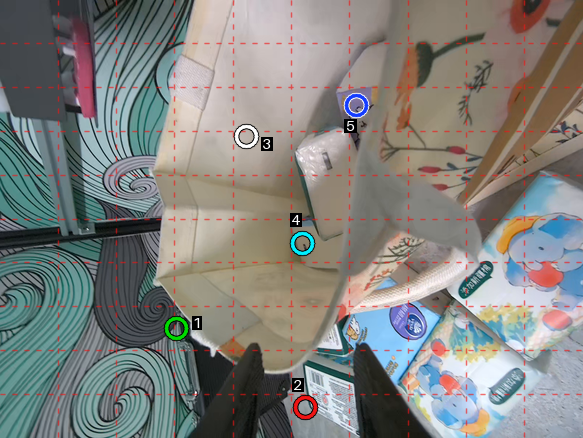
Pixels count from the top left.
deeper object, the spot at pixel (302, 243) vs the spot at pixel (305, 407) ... the spot at pixel (305, 407)
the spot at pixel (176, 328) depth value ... 26.1 inches
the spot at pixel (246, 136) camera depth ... 11.9 inches
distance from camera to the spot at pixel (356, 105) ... 8.5 inches
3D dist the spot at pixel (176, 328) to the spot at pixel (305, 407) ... 14.6 inches
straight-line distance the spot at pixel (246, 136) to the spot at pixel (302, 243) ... 5.6 inches
